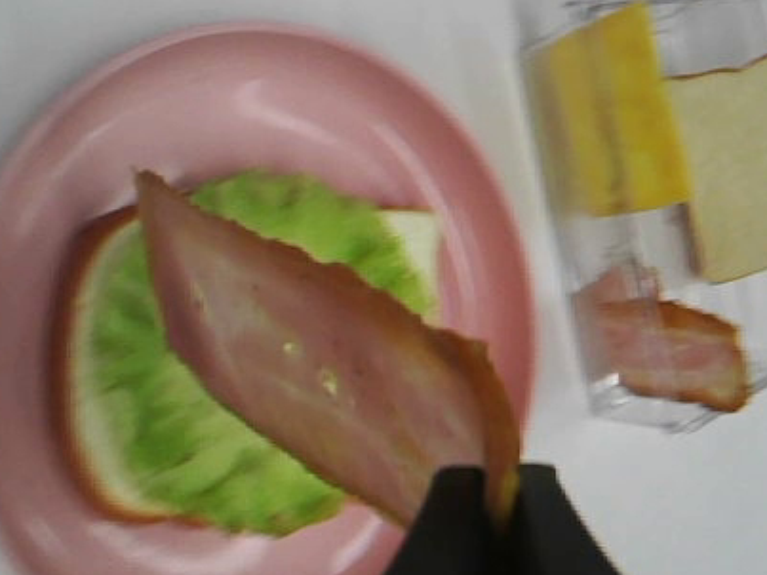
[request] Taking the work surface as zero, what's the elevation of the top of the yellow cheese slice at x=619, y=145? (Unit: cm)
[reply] 7 cm
